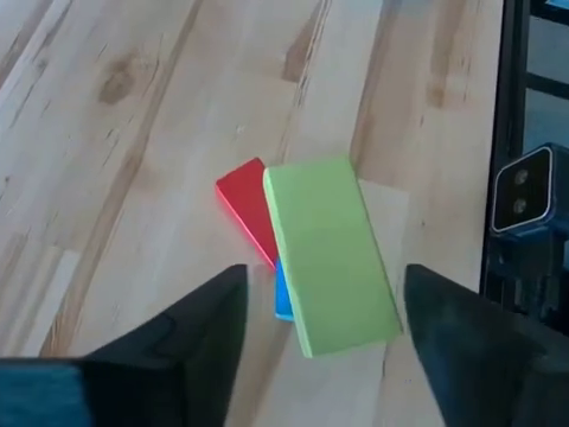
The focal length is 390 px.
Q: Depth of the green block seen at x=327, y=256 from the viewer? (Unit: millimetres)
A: Close to 117 mm.
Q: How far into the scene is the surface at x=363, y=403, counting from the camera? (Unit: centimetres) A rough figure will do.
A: The camera is 20 cm from the surface at x=363, y=403.
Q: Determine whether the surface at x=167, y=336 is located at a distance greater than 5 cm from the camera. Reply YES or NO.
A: YES.
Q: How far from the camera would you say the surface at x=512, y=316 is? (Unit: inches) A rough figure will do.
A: Its depth is about 3 in.
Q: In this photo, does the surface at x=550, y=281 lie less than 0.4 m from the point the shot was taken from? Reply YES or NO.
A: YES.
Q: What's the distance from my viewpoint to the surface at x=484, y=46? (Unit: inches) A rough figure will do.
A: Close to 11 in.
